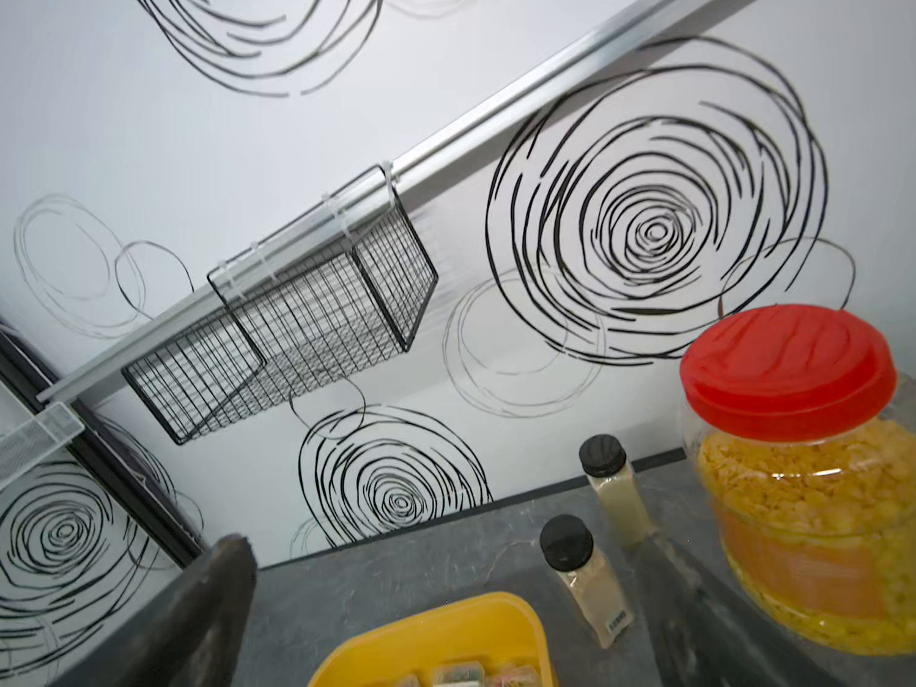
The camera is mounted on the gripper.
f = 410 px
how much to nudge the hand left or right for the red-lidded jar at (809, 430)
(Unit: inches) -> Approximately 8.0 inches to the right.
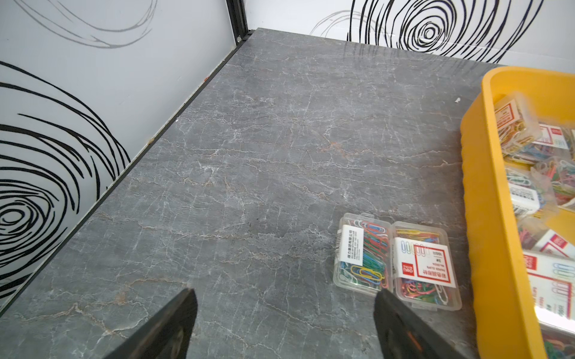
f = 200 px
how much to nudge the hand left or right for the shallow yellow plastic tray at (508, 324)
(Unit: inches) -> Approximately 6.1 inches to the right.
